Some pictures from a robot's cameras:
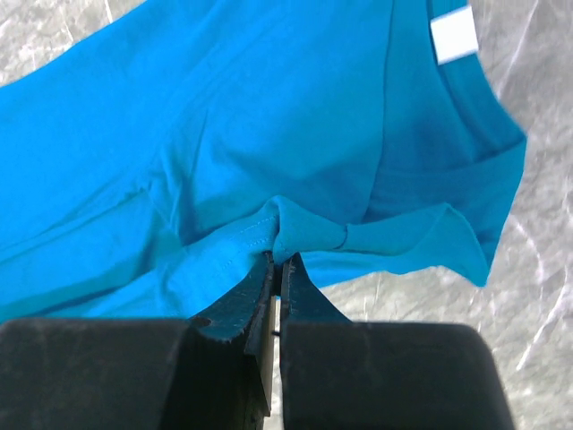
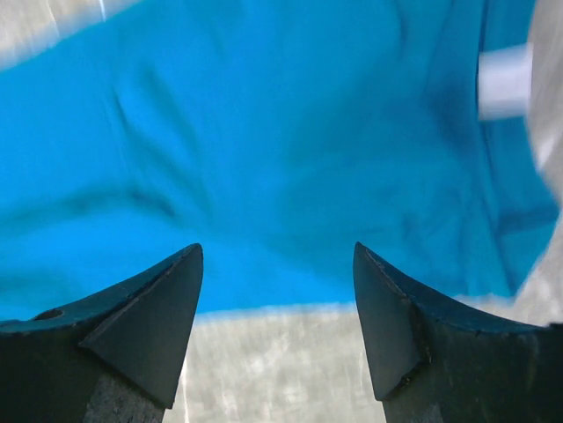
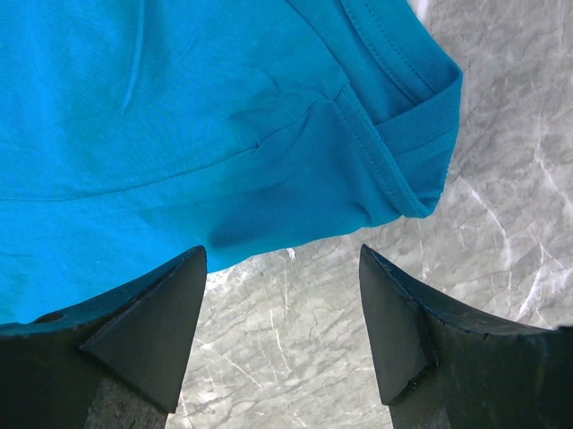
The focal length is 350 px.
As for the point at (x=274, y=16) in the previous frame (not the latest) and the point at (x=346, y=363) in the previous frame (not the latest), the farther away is the point at (x=346, y=363) in the previous frame (not the latest).
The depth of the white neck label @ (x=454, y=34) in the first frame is 226 mm.
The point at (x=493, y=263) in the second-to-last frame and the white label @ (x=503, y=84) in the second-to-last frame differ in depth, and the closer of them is the white label @ (x=503, y=84) in the second-to-last frame.
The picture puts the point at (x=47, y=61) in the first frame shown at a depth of 248 mm.
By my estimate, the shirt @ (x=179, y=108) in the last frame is 149 mm from the camera.
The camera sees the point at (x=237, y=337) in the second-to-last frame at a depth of 270 mm.
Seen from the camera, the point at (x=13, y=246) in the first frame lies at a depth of 288 mm.
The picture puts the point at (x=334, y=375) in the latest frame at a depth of 225 mm.
